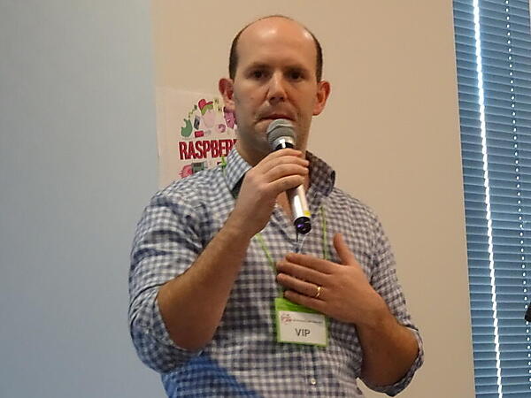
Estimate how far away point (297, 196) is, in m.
2.474
